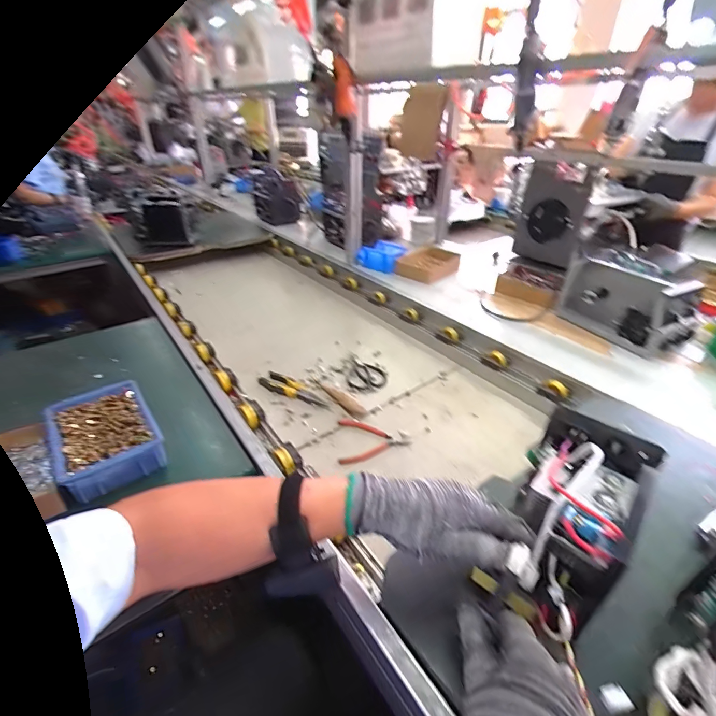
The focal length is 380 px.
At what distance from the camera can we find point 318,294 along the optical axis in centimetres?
154.1

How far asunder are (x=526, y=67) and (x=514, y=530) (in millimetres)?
727

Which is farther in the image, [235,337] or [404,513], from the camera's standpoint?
[235,337]

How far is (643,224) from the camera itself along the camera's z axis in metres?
1.502

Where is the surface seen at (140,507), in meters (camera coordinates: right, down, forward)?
(-0.195, 0.134, 0.341)

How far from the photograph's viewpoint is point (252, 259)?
1603mm

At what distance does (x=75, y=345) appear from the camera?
34.13 inches

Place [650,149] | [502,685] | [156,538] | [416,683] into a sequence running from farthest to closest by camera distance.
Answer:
[650,149], [416,683], [156,538], [502,685]

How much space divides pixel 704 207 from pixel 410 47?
4.324ft

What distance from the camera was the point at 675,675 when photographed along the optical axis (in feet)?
1.008

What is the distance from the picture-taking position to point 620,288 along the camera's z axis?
940 millimetres

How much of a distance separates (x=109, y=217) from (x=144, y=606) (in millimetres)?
1720

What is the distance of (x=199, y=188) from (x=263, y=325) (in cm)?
122.1

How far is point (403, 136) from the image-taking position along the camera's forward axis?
72.62 inches

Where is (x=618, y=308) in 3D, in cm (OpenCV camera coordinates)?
(65.0, -12.3, 94.8)

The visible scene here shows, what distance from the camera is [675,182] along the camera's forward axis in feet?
4.427

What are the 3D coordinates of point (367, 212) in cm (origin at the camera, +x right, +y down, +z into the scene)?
(3.7, -60.0, 157.2)

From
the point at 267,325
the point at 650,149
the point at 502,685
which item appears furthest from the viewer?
the point at 267,325

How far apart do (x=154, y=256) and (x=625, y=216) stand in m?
1.646

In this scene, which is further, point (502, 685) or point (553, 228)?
point (553, 228)

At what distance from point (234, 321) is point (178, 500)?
142.5cm

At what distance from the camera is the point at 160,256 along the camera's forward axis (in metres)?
1.363

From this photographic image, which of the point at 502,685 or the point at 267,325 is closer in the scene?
the point at 502,685
